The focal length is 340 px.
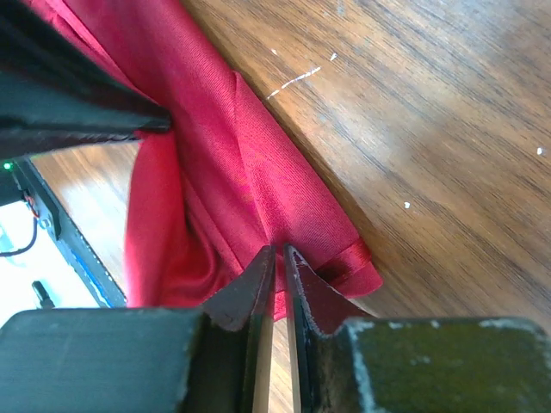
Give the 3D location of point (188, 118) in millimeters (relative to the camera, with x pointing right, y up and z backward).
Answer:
(-43, 43, -157)

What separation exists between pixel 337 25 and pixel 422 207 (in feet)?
0.201

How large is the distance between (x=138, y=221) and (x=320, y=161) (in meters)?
0.091

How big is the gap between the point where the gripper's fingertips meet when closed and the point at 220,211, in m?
0.038

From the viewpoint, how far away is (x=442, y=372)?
30 millimetres

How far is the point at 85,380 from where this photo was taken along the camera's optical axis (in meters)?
0.030

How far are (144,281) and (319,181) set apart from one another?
9.3 centimetres

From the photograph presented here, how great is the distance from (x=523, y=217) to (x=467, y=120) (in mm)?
30

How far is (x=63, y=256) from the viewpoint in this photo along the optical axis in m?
0.510

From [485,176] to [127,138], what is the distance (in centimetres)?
14.2

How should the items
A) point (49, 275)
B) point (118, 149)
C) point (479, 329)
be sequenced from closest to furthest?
1. point (479, 329)
2. point (118, 149)
3. point (49, 275)

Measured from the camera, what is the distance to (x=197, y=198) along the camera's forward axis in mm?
175

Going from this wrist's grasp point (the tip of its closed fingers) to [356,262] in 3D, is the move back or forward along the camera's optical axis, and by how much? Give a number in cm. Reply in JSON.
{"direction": "back", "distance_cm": 2.5}

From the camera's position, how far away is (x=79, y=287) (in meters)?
0.517

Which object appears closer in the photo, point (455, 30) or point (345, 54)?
point (455, 30)

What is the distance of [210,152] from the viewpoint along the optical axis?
155 mm

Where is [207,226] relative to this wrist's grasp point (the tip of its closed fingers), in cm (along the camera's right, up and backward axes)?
(-3.7, 1.0, -2.5)

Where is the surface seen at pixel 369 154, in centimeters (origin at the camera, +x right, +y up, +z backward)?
(2.9, 1.9, -11.1)

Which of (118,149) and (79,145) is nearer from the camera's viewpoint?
(79,145)

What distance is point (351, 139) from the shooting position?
113 mm

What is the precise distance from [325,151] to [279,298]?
2.93 inches

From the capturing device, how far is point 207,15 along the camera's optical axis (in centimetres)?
13.3

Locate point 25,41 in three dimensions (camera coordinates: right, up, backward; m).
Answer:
(-0.096, 0.064, -0.125)

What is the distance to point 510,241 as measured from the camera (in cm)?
9.3

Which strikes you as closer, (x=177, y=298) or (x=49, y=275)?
(x=177, y=298)

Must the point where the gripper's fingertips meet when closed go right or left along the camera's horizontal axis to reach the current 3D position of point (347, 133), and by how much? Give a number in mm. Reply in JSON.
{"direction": "right", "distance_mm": 23}

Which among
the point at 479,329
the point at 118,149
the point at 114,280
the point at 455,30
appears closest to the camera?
the point at 479,329
